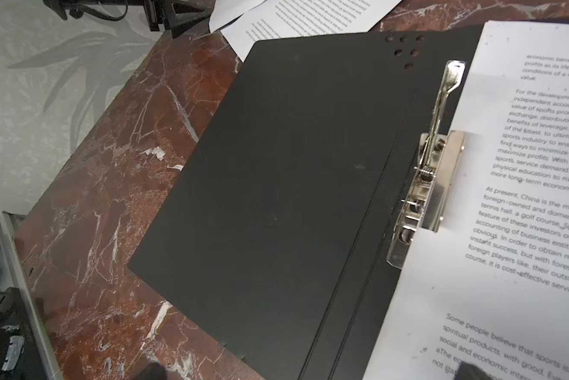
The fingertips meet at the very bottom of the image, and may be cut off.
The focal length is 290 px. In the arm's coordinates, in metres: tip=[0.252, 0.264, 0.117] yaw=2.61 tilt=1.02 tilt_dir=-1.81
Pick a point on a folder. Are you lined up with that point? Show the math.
Folder: pixel (322, 166)
Going straight down, the gripper lands at: (377, 376)
Gap right in the image ~ -0.029 m
Gap up in the image ~ 0.154 m
Image right, in the arm's axes = (cos(yaw), sin(yaw)) = (cos(2.61), sin(2.61)) = (-0.862, 0.507)
Image up, in the arm's axes = (-sin(yaw), cos(yaw)) = (-0.507, -0.862)
Move = gap right * image right + gap up * image up = -0.029 * (-0.862, 0.507) + 0.154 * (-0.507, -0.862) = (-0.053, -0.147) m
Goal = tip + move = (0.252, 0.264) + (-0.053, -0.147) = (0.199, 0.117) m
Distance to move = sqrt((-0.053)**2 + (-0.147)**2) = 0.156 m
Lined up (within 0.02 m)? 0.156 >= 0.02, so no
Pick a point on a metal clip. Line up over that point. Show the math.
Metal clip: pixel (439, 148)
Going straight down, the gripper lands at: (377, 376)
Gap right in the image ~ 0.064 m
Gap up in the image ~ 0.134 m
Image right, in the arm's axes = (cos(yaw), sin(yaw)) = (cos(2.61), sin(2.61)) = (-0.862, 0.507)
Image up, in the arm's axes = (-sin(yaw), cos(yaw)) = (-0.507, -0.862)
Move = gap right * image right + gap up * image up = 0.064 * (-0.862, 0.507) + 0.134 * (-0.507, -0.862) = (-0.123, -0.083) m
Goal = tip + move = (0.252, 0.264) + (-0.123, -0.083) = (0.129, 0.181) m
Distance to move = sqrt((-0.123)**2 + (-0.083)**2) = 0.148 m
Lined up to begin with (within 0.02 m)? 0.148 >= 0.02, so no
